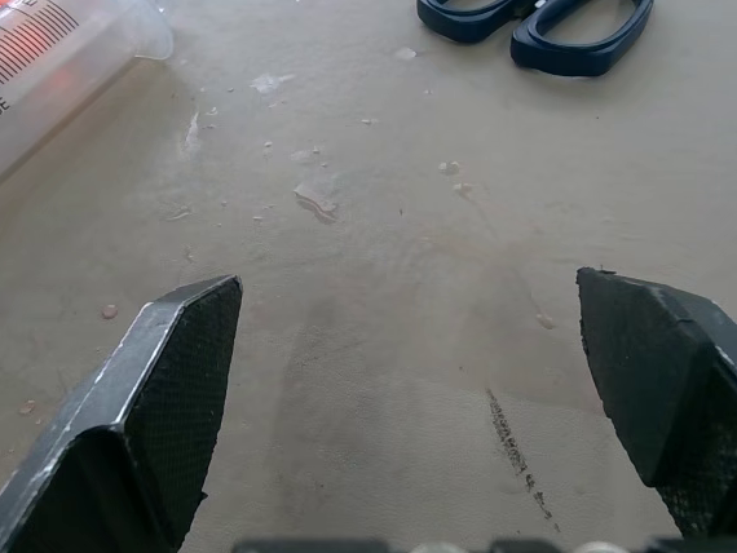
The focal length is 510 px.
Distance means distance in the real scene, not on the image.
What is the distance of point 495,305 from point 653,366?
0.052 m

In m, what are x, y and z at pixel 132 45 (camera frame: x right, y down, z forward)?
(-0.088, -0.086, 0.186)

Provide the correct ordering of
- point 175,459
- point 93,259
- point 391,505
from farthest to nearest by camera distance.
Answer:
point 93,259
point 391,505
point 175,459

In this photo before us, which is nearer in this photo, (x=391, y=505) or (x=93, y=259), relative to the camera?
(x=391, y=505)

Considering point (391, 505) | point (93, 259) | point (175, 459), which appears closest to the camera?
point (175, 459)

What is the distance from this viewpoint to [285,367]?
0.124 m

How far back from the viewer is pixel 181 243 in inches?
5.74

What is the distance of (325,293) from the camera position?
0.133 metres

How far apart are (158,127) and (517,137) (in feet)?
0.393

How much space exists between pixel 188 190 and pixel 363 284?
66 mm

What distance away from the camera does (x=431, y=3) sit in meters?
0.178

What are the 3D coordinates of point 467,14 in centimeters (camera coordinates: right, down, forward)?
(3.4, -9.1, 17.4)

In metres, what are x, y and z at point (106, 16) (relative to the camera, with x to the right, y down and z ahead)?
(-0.093, -0.093, 0.176)

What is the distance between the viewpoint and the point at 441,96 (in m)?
0.166

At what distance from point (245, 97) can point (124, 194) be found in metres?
0.054

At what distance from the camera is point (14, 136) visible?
162 mm

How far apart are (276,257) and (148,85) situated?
9.7cm

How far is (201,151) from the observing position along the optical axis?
0.544 feet

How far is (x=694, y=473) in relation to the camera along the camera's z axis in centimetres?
6.8

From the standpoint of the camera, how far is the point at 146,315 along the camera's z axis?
0.254 ft

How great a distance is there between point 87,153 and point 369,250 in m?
0.107

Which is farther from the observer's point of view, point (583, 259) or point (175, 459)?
point (583, 259)
